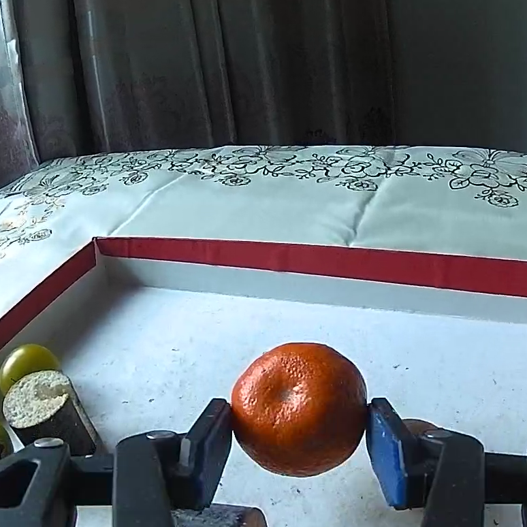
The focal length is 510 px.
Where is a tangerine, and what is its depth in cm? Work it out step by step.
Position in the image: (301, 398)
Endpoints: (299, 342), (299, 476)
Apparent span = 476 - 342 = 134 px
Real span ≈ 3.6 cm
Depth = focal length * real span / apparent span = 510 * 3.6 / 134 = 13.7 cm
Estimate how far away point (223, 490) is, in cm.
18.7
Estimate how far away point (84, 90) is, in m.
0.665
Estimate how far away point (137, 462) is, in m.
0.082
